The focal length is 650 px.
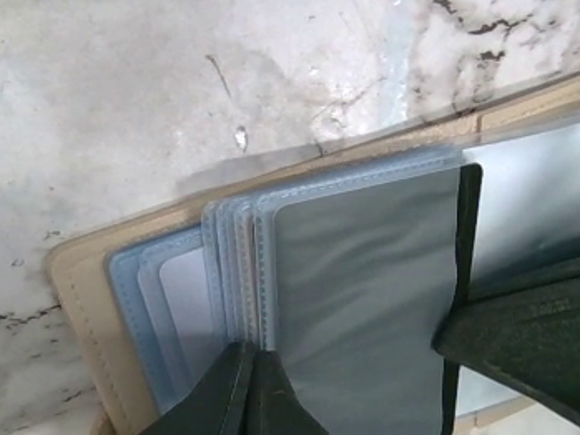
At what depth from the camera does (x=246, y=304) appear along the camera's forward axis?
14.1 cm

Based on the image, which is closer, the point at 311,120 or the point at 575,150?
the point at 311,120

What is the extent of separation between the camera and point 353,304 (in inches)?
5.99

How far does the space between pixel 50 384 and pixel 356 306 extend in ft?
0.236

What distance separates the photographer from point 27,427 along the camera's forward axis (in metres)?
0.142

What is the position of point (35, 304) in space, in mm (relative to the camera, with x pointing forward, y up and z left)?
(133, -18, 53)

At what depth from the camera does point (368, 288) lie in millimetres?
152

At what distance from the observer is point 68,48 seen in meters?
0.118

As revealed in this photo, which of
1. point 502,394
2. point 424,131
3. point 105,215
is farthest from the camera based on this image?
point 502,394

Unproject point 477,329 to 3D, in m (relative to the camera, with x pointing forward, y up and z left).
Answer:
(0.164, -0.029, -0.048)

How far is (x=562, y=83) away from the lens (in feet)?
0.551

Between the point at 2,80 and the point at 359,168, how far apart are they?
0.074 metres

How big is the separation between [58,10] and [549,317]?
0.127 m

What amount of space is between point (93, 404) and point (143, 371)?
0.049 ft

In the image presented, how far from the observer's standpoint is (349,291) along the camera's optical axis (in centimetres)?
15.0

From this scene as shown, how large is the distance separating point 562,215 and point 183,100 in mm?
109

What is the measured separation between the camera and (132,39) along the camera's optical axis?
0.122 m

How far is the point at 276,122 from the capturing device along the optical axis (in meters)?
0.140

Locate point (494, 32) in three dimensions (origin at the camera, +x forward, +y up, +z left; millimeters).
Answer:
(155, 42, -47)

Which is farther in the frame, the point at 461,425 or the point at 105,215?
the point at 461,425

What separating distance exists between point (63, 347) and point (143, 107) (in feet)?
0.181

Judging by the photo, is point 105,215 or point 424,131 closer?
point 105,215

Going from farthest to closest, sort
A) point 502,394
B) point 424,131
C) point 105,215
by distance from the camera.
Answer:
point 502,394
point 424,131
point 105,215
